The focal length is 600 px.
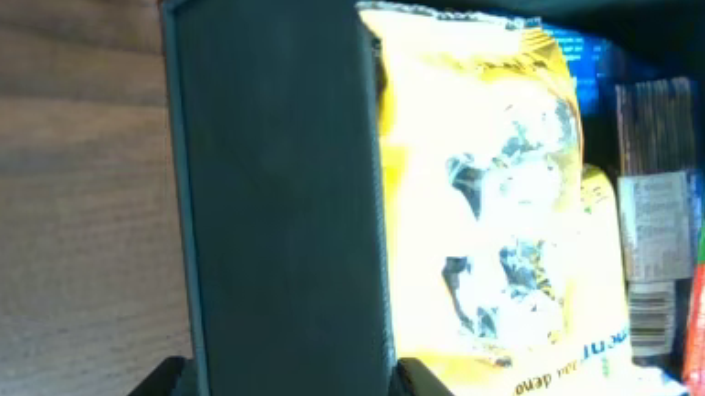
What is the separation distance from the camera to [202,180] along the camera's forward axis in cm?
16.8

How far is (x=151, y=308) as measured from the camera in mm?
169

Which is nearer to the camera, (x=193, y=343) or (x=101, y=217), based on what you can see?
(x=101, y=217)

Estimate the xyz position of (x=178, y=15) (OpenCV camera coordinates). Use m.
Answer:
(-0.051, -0.053, 0.166)

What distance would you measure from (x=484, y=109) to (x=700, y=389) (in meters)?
0.178

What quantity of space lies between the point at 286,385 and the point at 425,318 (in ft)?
0.133

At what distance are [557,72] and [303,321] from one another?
102 mm

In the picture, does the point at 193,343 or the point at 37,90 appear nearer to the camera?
the point at 37,90

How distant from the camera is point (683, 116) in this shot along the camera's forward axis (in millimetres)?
238

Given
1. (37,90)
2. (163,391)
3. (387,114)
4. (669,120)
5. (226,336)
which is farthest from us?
(669,120)

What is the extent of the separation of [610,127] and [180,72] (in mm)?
164

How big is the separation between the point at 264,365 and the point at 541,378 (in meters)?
0.078

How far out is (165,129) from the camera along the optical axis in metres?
0.170

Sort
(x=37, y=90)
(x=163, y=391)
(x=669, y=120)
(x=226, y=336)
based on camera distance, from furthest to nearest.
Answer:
(x=669, y=120), (x=226, y=336), (x=37, y=90), (x=163, y=391)

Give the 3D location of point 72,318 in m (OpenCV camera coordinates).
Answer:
(-0.076, 0.032, 0.154)

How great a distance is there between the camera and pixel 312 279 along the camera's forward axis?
136 mm

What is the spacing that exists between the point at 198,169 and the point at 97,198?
0.029 m

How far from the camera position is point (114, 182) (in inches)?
6.31

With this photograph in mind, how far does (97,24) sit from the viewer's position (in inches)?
6.12

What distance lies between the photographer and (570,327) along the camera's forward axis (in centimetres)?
19.1

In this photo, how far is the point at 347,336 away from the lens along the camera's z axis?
0.129 metres

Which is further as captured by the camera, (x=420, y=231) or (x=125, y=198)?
(x=125, y=198)

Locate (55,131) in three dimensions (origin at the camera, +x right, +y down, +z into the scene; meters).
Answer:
(-0.079, -0.018, 0.149)
